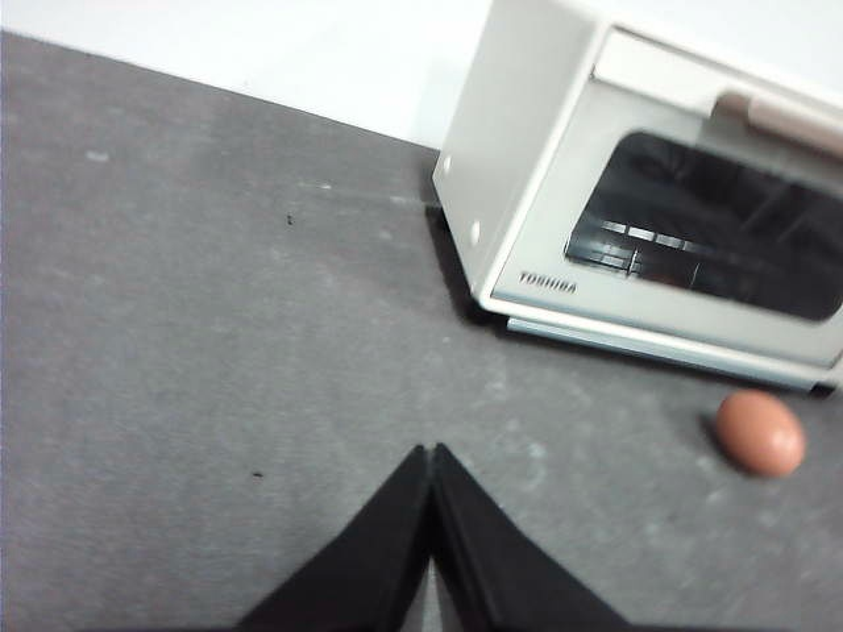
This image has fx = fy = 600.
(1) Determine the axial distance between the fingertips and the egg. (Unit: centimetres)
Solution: 22.2
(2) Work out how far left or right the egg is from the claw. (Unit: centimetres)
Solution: right 20.5
